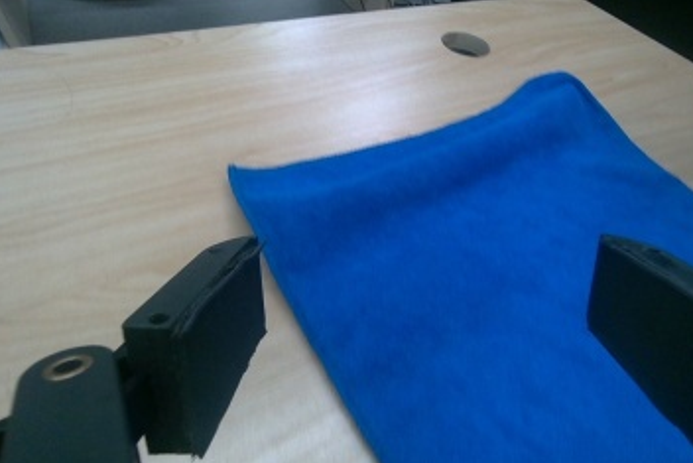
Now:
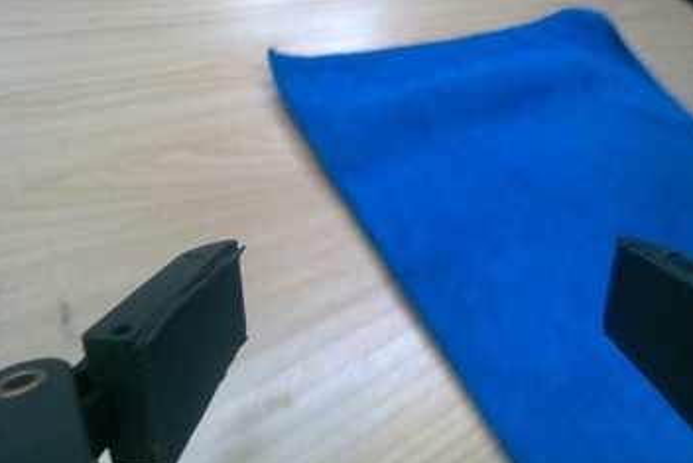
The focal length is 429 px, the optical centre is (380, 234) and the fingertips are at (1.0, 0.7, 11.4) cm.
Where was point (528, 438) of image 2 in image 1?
out of view
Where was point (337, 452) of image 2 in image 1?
out of view
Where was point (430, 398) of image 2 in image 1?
out of view
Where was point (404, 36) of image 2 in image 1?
[374, 138]
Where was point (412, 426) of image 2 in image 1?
out of view
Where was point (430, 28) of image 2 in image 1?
[401, 128]
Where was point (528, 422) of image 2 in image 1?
out of view
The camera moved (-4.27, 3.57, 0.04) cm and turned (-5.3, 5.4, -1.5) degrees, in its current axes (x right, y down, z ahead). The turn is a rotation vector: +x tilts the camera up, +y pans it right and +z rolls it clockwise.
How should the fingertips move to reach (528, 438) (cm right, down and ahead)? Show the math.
Match in image 1: out of view, so can't triangulate
Depth ≈ 16.0 cm
Right of the camera = (x - centre x) * depth / focal length = (528 - 380) * 16.0 / 429 = 5.5 cm
Down from the camera = (y - centre y) * depth / focal length = (438 - 234) * 16.0 / 429 = 7.6 cm
Offset = (right, down, depth) - fingertips = (5.5, 7.6, 16.0) - (1.0, 0.7, 11.4) = (4.5, 6.9, 4.6) cm
Between the fingers? no
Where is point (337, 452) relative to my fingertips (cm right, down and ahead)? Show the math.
Match in image 1: out of view, so can't triangulate
Depth ≈ 14.3 cm
Right of the camera = (x - centre x) * depth / focal length = (337 - 380) * 14.3 / 429 = -1.4 cm
Down from the camera = (y - centre y) * depth / focal length = (452 - 234) * 14.3 / 429 = 7.3 cm
Offset = (right, down, depth) - fingertips = (-1.4, 7.3, 14.3) - (1.0, 0.7, 11.4) = (-2.4, 6.6, 2.9) cm
Between the fingers? no
